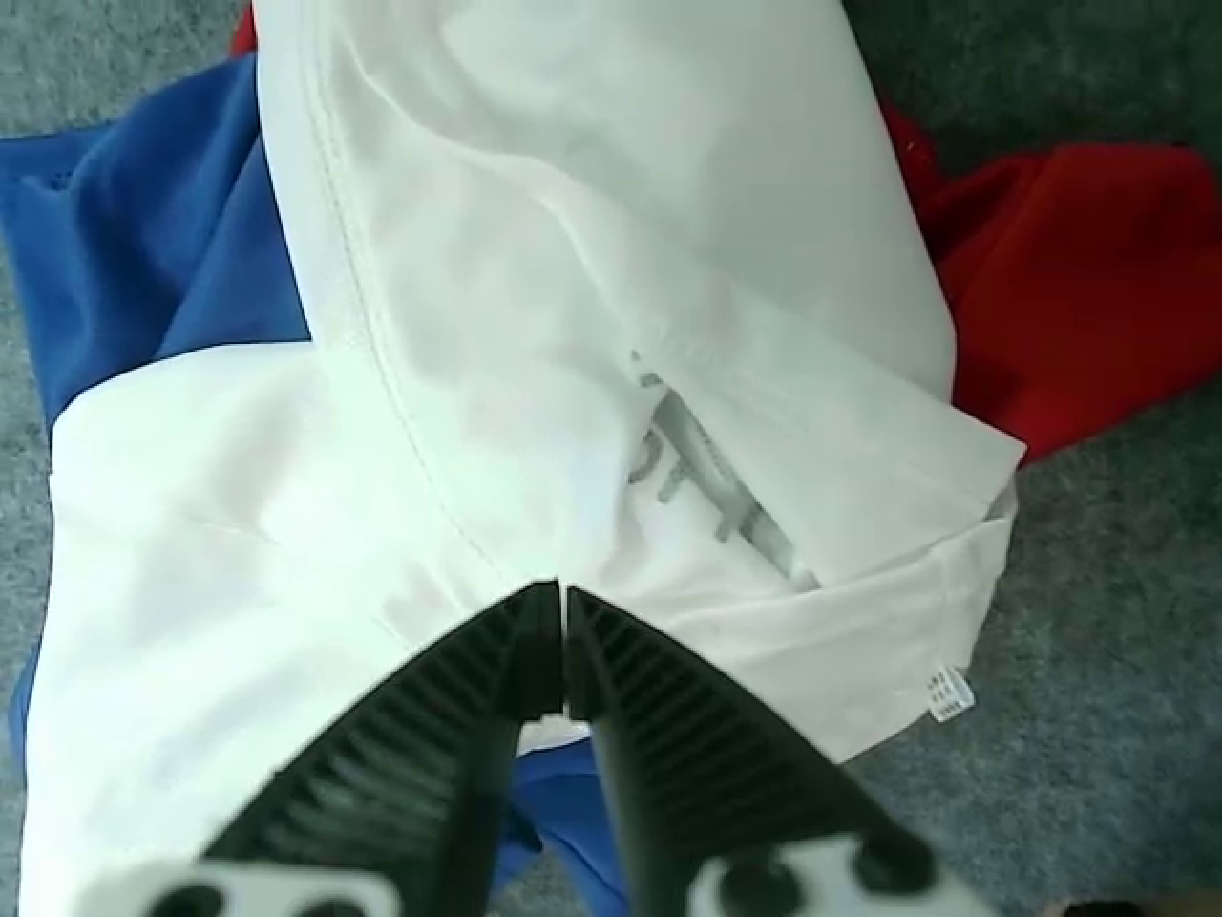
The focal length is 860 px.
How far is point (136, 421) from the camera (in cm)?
19.2
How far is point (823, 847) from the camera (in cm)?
8.0
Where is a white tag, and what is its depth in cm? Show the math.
Position in the image: (951, 698)
Edges: (935, 671), (958, 715)
Span in pixels = √((958 − 935)² + (715 − 671)²) = 50 px
Real span ≈ 1.1 cm
Distance = focal length × real span ÷ span in pixels = 860 × 1.1 ÷ 50 = 18.9 cm
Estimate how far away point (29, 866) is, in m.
0.187
